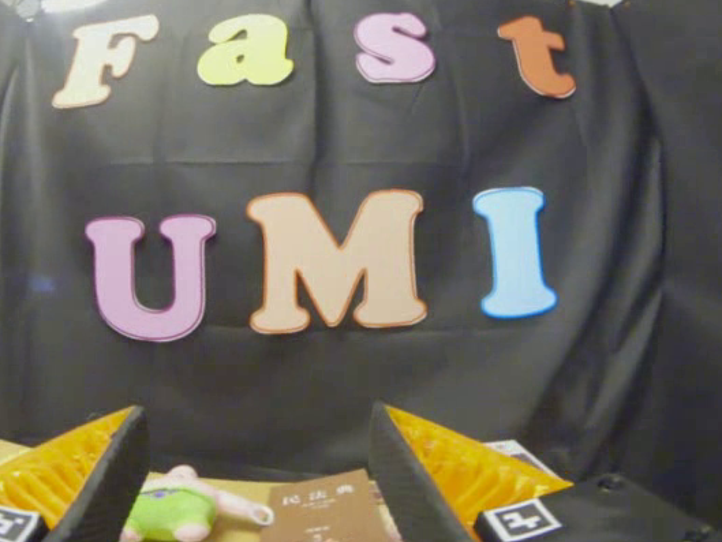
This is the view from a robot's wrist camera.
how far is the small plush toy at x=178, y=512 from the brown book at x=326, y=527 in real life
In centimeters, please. 20.5 centimeters
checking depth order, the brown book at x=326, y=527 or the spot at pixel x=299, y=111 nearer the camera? the brown book at x=326, y=527
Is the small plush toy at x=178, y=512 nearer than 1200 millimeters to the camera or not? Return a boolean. true
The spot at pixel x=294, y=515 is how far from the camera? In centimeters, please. 57.9 centimeters
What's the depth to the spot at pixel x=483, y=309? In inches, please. 37.3 inches
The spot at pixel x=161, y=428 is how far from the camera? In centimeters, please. 88.7 centimeters
